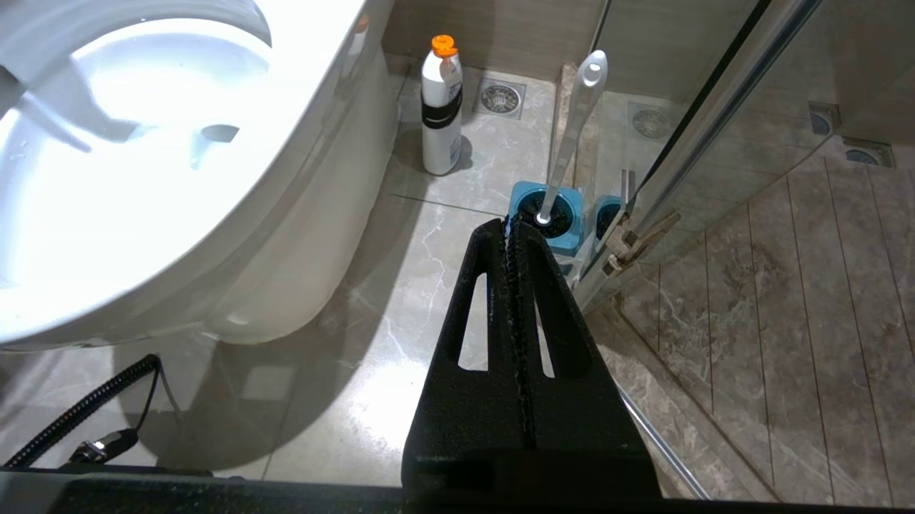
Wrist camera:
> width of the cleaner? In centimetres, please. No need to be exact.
Approx. 6 cm.
